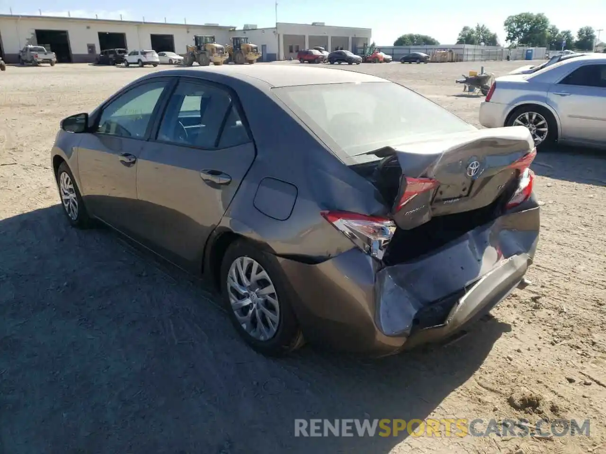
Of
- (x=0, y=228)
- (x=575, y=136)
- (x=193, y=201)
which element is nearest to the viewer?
(x=193, y=201)

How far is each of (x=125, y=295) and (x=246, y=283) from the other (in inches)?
52.4

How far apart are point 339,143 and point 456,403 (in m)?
1.59

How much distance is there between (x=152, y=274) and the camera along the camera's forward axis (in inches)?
164

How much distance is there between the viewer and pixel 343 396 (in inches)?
109

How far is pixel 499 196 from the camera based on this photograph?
3080 millimetres

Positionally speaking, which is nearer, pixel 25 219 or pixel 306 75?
pixel 306 75

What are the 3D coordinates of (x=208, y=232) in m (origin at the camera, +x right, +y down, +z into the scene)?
(-0.61, 0.04, 3.13)

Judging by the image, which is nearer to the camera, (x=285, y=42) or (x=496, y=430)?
(x=496, y=430)

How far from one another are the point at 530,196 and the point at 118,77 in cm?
3057

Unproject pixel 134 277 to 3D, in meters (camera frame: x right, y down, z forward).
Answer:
(-1.43, 0.43, 4.11)

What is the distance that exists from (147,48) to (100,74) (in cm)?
3104

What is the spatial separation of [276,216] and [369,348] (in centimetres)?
86

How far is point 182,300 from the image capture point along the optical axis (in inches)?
147

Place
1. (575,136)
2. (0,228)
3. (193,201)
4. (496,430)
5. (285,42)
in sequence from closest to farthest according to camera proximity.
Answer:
(496,430), (193,201), (0,228), (575,136), (285,42)

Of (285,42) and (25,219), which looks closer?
(25,219)

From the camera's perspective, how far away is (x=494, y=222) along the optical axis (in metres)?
3.03

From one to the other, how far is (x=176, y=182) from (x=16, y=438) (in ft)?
5.74

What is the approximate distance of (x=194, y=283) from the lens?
154 inches

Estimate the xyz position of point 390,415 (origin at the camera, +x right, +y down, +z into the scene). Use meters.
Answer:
(0.47, 1.02, 2.62)

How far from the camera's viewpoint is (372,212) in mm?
2398

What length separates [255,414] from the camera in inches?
104

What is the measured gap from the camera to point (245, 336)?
3.15 m
